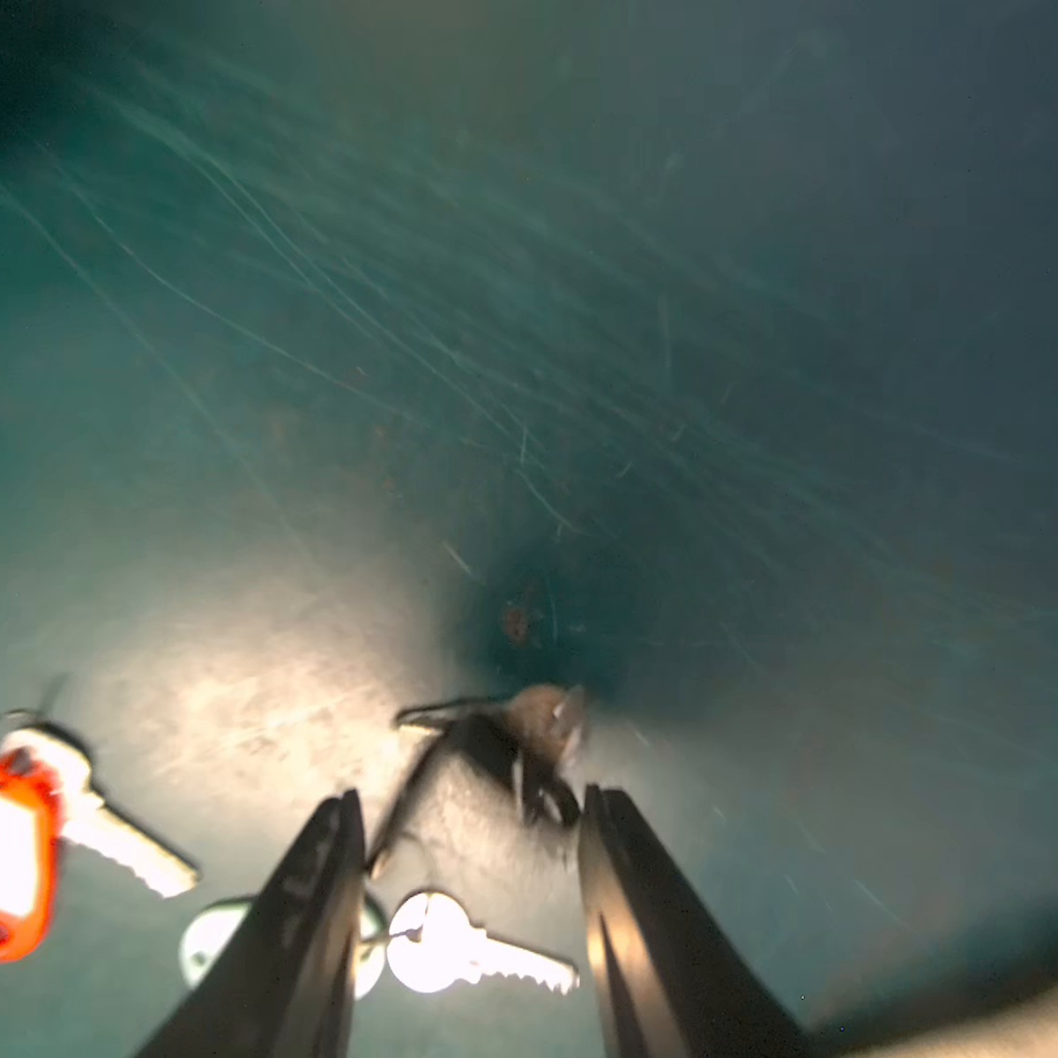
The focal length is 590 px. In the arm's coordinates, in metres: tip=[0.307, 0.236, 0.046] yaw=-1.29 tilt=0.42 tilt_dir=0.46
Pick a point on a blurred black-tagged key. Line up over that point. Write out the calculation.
Blurred black-tagged key: at (515, 748)
Spot straight below the gripper: (490, 765)
Offset right in the image ≈ 0.005 m
Offset up in the image ≈ 0.003 m
Image right, in the arm's axes = (cos(yaw), sin(yaw)) = (cos(-1.29), sin(-1.29)) = (0.277, -0.961)
Image up, in the arm's axes = (-sin(yaw), cos(yaw)) = (0.961, 0.277)
Move = offset right × image right + offset up × image up = 0.005 × (0.277, -0.961) + 0.003 × (0.961, 0.277) = (0.004, -0.004) m
New position = tip + move = (0.307, 0.236) + (0.004, -0.004) = (0.311, 0.232) m
Length of the move = √(0.004² + (-0.004)²) = 0.006 m
Lined up before the move (within 0.02 m)? 0.006 < 0.02, so yes
